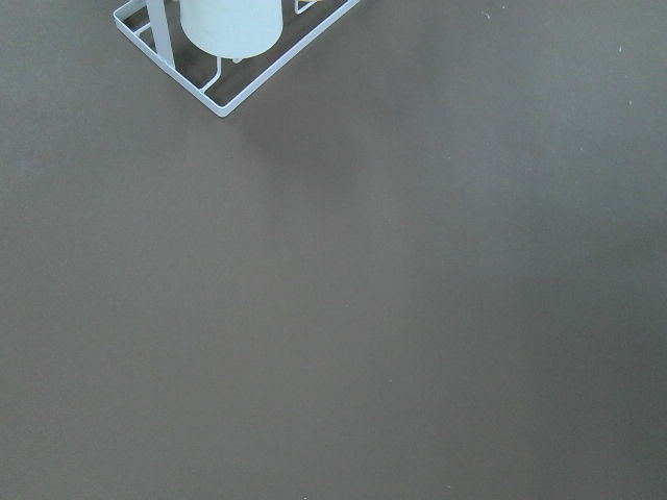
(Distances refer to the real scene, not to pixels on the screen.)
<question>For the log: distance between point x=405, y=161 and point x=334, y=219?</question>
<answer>9.2 centimetres.</answer>
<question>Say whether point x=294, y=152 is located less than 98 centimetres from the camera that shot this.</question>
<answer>Yes.</answer>
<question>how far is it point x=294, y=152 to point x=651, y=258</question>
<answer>36.3 centimetres.</answer>
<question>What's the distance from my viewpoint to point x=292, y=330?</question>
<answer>38.3 centimetres.</answer>
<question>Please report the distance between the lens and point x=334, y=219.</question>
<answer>41.7 centimetres.</answer>
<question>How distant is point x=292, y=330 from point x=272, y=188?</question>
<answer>12.3 centimetres.</answer>
